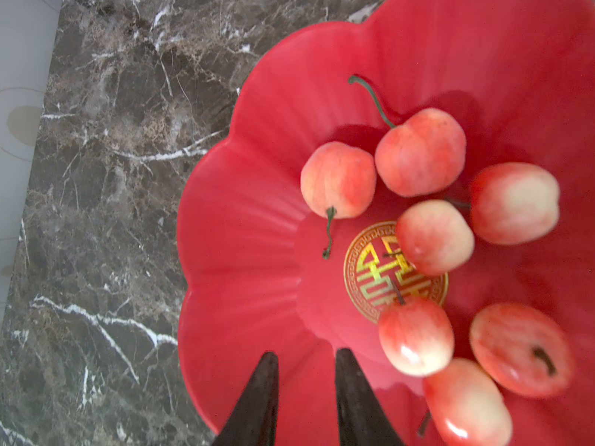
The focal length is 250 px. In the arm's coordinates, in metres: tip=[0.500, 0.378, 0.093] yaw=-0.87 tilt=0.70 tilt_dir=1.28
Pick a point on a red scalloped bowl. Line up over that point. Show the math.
Red scalloped bowl: at (253, 239)
Where the gripper would land: (355, 318)
Error right in the image ≈ -0.064 m
Error up in the image ≈ 0.046 m
Image right, in the arm's axes = (cos(yaw), sin(yaw)) = (cos(-0.87), sin(-0.87)) = (0.645, -0.764)
Image up, in the arm's axes = (-sin(yaw), cos(yaw)) = (0.764, 0.645)
Move = error right × image right + error up × image up = -0.064 × (0.645, -0.764) + 0.046 × (0.764, 0.645) = (-0.006, 0.079) m
Target = tip + move = (0.500, 0.378) + (-0.006, 0.079) = (0.494, 0.457) m
Length of the move = √((-0.006)² + 0.079²) = 0.079 m
Already lined up (within 0.02 m)? 0.079 ≥ 0.02, so no
